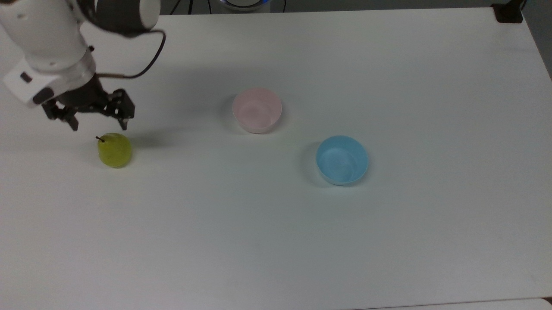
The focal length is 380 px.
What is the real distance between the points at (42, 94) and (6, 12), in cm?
13.6
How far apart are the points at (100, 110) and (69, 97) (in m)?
0.07
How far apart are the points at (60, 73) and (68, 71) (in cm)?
1.1
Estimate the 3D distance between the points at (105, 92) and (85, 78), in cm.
8.3
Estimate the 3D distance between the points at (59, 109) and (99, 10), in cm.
26.8
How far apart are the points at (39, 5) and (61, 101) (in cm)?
19.9
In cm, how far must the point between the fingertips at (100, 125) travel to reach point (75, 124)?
4.4
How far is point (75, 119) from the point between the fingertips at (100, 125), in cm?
4.5
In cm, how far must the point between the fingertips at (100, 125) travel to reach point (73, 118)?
4.8
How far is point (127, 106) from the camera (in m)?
0.70
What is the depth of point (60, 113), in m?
0.71
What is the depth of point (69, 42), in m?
0.53
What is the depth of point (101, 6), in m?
0.52
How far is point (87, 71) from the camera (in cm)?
58.8
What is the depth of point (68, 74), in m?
0.56
